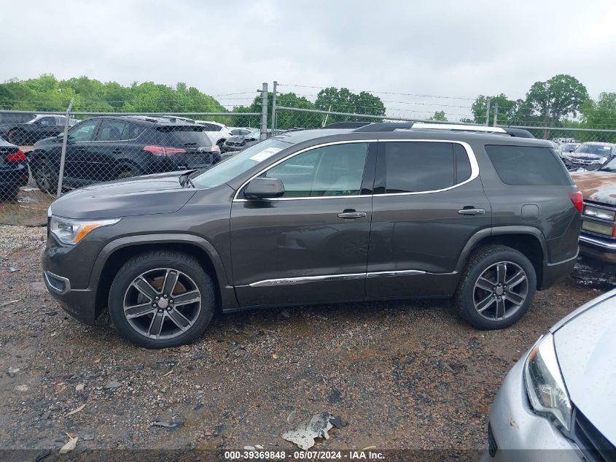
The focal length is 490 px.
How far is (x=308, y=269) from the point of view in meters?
3.95

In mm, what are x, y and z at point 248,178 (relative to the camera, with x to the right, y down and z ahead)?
(-466, -414, 3891)

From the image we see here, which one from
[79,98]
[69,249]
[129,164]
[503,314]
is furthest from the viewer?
[79,98]

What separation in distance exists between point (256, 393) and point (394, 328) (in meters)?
1.52

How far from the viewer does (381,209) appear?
13.2ft

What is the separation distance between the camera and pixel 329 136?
13.6ft

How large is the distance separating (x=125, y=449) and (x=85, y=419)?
1.43 feet

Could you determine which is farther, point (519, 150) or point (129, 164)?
point (129, 164)

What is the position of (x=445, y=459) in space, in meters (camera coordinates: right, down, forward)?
(0.79, 1.31, 2.82)

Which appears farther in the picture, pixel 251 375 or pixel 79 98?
pixel 79 98

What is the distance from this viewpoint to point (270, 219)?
3.83 m

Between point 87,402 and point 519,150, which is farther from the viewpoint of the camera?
point 519,150

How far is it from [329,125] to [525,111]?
12.5 metres

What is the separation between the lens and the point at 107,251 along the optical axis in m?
3.62

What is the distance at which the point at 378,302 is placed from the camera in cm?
490

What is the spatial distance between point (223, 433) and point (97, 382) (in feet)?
3.61

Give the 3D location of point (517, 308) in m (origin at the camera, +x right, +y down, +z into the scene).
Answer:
(1.89, 0.69, 4.43)

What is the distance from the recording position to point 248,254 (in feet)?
12.6

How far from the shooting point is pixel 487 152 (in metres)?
4.41

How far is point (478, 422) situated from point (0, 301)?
4.37m

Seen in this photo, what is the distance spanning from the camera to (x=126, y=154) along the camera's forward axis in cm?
845

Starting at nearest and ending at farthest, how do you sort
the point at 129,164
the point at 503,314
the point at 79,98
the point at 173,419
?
the point at 173,419 < the point at 503,314 < the point at 129,164 < the point at 79,98

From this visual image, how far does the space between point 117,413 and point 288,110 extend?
6358 mm
